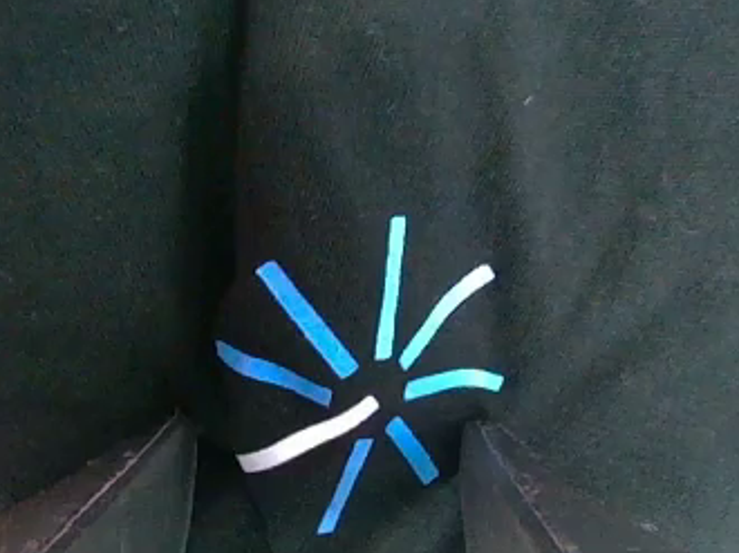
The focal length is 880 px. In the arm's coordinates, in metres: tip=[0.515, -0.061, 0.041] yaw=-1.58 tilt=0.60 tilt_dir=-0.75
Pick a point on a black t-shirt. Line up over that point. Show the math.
Black t-shirt: at (657, 122)
Going straight down, the gripper lands at: (326, 436)
Offset right in the picture ~ 0.050 m
Offset up in the picture ~ 0.051 m
Picture right, in the arm's axes = (cos(yaw), sin(yaw)) = (cos(-1.58), sin(-1.58)) = (-0.009, -1.000)
Picture up, in the arm's axes = (-sin(yaw), cos(yaw)) = (1.000, -0.009)
Move = offset right * picture right + offset up * picture up = 0.050 * (-0.009, -1.000) + 0.051 * (1.000, -0.009) = (0.051, -0.050) m
Goal = tip + move = (0.515, -0.061) + (0.051, -0.050) = (0.566, -0.111) m
Distance to move = sqrt(0.051**2 + (-0.050)**2) = 0.071 m
Lined up already (within 0.02 m)? 0.071 >= 0.02, so no
